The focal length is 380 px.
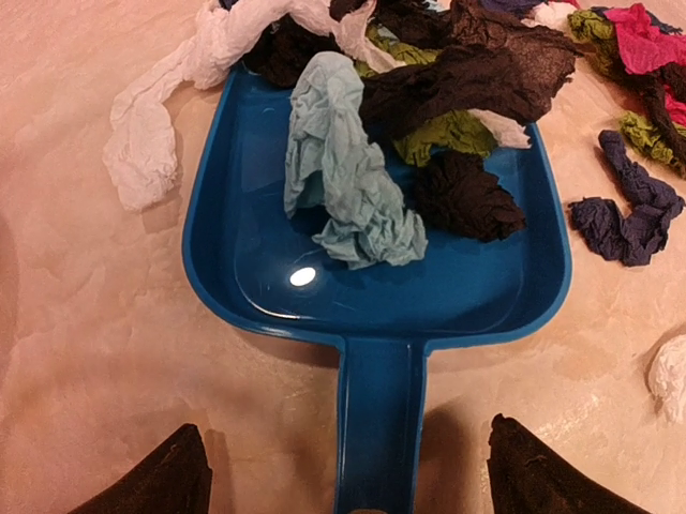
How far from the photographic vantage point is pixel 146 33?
6.60 inches

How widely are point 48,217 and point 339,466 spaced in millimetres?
147

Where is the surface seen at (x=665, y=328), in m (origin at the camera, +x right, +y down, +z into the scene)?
(0.133, 0.029, 0.116)

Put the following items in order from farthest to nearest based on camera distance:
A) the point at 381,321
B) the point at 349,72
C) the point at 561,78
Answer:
the point at 561,78
the point at 381,321
the point at 349,72

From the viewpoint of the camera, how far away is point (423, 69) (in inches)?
4.02

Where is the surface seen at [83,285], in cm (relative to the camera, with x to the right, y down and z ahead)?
(-9.6, 1.0, 11.7)

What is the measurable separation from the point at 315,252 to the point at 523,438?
0.082m

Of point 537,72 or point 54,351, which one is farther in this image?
point 537,72

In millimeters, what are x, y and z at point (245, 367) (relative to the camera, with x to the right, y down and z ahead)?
(-30, 34, 110)

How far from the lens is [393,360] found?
88mm

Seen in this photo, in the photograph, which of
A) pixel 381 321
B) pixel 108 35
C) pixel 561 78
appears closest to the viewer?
pixel 381 321

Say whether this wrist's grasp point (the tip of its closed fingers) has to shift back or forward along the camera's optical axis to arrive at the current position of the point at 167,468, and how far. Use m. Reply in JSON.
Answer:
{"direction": "back", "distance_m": 0.023}

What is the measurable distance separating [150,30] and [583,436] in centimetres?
27.9

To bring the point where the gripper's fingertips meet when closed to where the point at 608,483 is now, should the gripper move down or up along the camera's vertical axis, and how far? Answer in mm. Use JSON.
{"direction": "down", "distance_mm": 30}

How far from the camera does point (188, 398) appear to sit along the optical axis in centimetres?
10.5

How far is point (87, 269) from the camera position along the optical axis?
11.9cm

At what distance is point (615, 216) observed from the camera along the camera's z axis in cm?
12.1

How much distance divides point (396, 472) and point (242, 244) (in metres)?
0.083

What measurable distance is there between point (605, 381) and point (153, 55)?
9.81 inches

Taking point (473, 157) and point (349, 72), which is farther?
point (473, 157)

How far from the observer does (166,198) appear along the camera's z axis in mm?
130

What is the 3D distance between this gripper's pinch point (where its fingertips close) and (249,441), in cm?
3.1

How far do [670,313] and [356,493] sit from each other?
14.5 cm

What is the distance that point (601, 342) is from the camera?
114 millimetres

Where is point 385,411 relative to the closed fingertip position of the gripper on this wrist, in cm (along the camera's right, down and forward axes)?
(0.8, -1.5, -1.1)

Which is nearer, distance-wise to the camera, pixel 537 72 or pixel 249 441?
pixel 249 441

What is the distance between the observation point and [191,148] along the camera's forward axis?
0.138 metres
